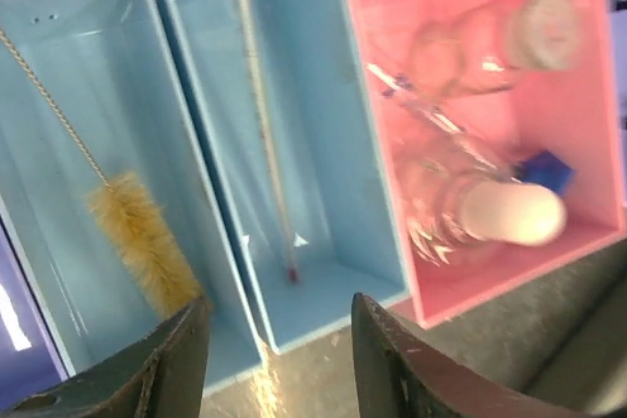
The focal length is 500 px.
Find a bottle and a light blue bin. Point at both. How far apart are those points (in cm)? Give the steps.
Bottle: at (482, 52), depth ≈ 24.8 cm
Light blue bin: at (335, 185), depth ≈ 26.6 cm
Difference across the image ≈ 9.7 cm
Depth difference = 26.6 − 24.8 = 1.8 cm
Straight-line distance = √(difference across the image² + depth difference²) = √(9.7² + 1.8²) = 9.9 cm
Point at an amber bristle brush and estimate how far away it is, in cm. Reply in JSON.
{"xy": [128, 215], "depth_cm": 20.9}
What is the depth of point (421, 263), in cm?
26.6
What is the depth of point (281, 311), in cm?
25.2
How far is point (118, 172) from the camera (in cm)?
24.5
